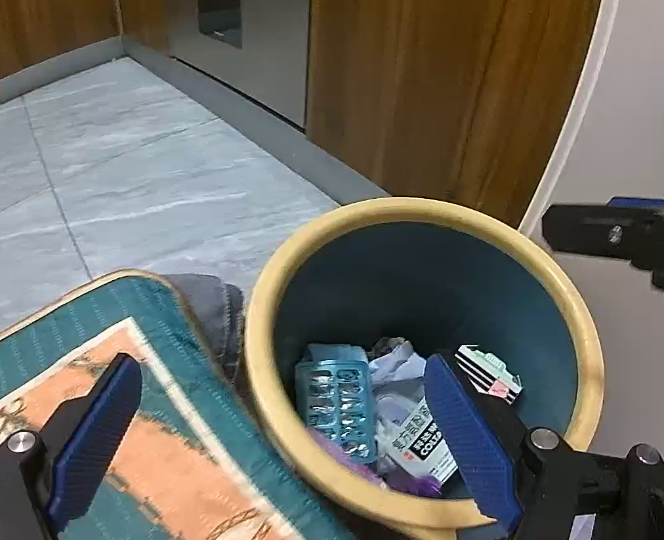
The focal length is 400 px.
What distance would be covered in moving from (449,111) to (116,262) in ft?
1.800

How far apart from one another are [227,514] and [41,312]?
209 millimetres

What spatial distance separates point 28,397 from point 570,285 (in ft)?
1.365

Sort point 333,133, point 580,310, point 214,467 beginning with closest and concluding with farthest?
point 214,467 → point 580,310 → point 333,133

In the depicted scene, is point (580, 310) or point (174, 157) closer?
point (580, 310)

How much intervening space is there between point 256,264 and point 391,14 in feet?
1.374

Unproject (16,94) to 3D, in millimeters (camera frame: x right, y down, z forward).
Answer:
(-1101, -627, 1009)

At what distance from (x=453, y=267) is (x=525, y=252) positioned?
2.82 inches

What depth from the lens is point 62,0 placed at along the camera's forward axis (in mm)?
921

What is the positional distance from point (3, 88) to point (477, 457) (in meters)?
1.607

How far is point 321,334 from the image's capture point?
1.248ft

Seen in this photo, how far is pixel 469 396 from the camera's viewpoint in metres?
0.092

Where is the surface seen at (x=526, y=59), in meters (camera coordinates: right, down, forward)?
(0.211, -0.214, 0.346)

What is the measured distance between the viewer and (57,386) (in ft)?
0.719

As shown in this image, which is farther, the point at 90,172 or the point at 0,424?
the point at 90,172

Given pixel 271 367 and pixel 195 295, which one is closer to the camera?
pixel 271 367

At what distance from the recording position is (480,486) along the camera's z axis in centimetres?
7.7

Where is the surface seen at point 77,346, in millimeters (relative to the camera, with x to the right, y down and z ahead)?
(-177, 56, 240)

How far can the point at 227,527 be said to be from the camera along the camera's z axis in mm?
184

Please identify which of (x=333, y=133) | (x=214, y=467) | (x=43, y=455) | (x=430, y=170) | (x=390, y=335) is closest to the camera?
(x=43, y=455)

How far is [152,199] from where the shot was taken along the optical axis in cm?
70.8

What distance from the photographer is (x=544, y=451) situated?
71 millimetres

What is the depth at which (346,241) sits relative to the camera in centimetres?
32.5
